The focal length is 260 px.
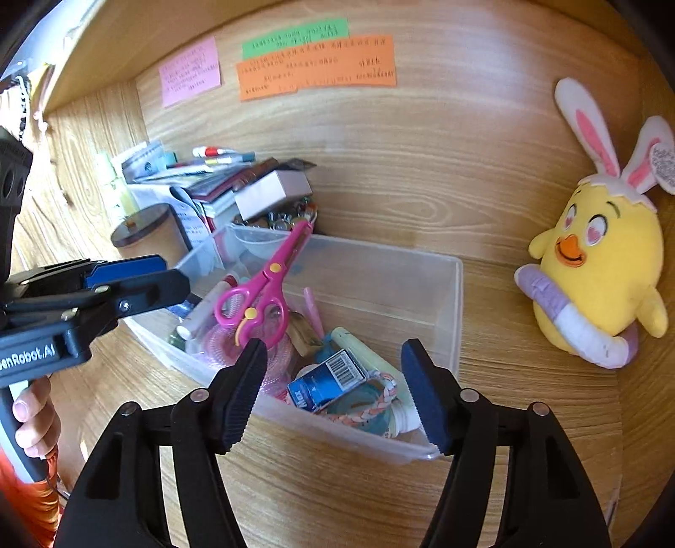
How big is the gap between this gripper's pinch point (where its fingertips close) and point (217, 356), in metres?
0.09

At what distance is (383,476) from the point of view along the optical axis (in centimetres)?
14.6

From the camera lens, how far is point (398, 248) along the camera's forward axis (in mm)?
221

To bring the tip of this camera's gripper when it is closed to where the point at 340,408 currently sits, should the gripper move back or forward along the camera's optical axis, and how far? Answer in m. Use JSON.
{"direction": "forward", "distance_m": 0.020}

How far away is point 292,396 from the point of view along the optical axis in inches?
6.29

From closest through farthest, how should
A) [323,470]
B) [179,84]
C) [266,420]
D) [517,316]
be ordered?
[323,470] → [266,420] → [517,316] → [179,84]

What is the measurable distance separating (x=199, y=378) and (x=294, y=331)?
97mm

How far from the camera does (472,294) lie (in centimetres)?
27.1

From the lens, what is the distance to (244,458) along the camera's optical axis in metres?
0.16

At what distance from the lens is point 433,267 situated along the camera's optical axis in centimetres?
21.6

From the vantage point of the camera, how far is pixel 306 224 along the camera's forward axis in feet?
0.81

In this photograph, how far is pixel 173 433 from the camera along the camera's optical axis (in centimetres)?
5.3

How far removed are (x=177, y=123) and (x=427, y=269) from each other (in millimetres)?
458

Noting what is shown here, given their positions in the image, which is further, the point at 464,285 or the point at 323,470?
the point at 464,285

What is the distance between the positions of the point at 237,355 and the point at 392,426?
11.9 cm

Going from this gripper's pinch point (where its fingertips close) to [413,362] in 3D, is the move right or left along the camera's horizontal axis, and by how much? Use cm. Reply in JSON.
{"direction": "right", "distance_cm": 3.1}

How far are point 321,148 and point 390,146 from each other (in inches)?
3.47

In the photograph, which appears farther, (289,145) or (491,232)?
(289,145)

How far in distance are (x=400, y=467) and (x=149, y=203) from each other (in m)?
0.41

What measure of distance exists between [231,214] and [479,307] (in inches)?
12.94

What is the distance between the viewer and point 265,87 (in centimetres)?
26.3

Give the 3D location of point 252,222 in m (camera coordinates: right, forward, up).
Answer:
(-0.101, 0.317, 0.074)

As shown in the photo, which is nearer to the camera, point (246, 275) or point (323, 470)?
point (323, 470)

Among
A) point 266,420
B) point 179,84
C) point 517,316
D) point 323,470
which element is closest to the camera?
point 323,470

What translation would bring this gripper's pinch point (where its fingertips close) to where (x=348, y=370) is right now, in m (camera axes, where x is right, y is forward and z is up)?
(0.009, 0.028, -0.020)

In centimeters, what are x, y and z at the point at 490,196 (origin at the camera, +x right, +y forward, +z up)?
(18.7, 25.7, 9.9)

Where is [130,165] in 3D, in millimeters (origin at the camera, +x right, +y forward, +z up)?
(-330, 298, 188)
